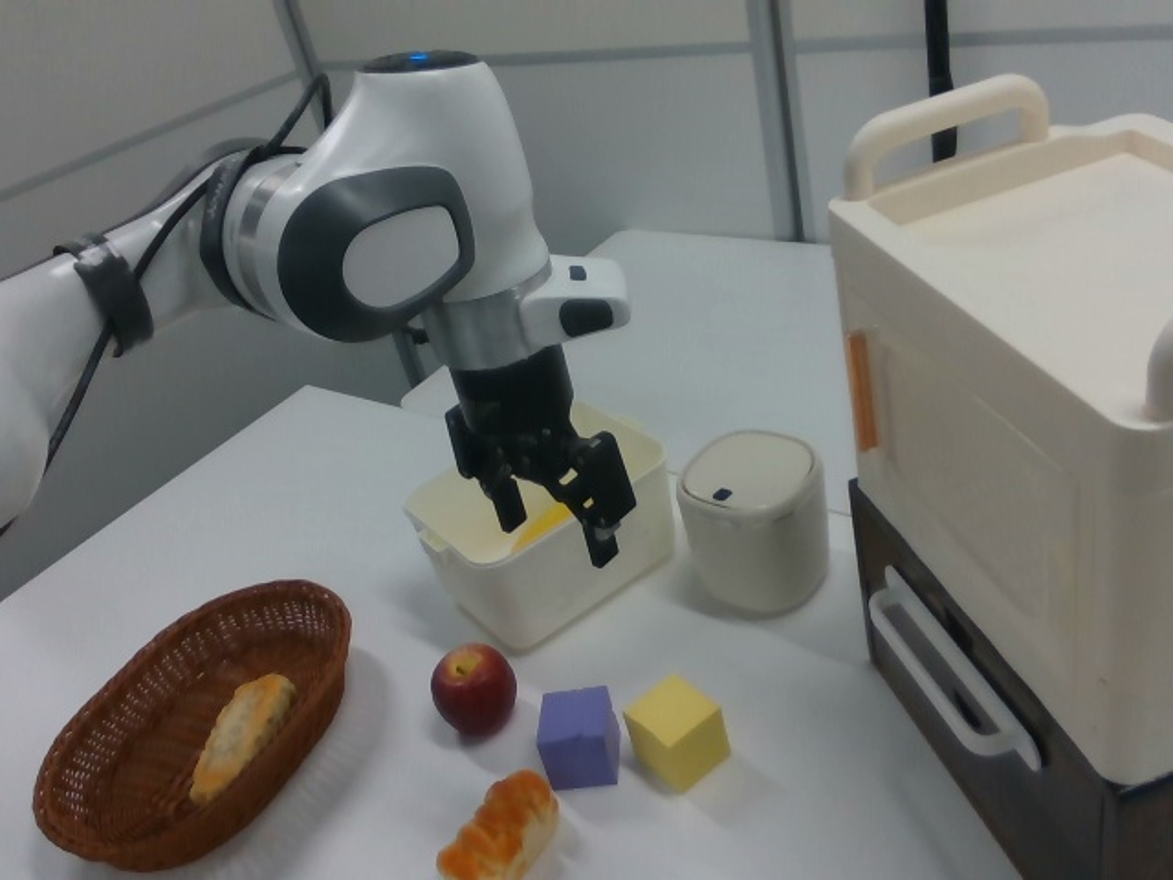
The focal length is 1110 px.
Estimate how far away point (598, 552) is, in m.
0.758
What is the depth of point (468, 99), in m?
0.604
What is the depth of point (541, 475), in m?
0.737
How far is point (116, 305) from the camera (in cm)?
61.4
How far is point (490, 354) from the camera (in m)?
0.672
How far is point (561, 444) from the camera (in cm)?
72.1
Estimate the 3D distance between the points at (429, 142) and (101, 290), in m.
0.197
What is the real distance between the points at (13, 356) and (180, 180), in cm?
18.1
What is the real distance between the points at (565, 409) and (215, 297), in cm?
22.5
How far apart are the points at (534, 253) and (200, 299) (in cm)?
19.8
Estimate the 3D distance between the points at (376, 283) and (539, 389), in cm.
15.1
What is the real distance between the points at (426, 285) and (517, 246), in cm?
7.7
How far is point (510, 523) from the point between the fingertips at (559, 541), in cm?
4.4
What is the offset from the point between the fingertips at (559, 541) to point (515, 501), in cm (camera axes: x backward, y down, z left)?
-2.0, -2.8, 3.3
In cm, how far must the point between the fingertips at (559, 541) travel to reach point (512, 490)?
5.3
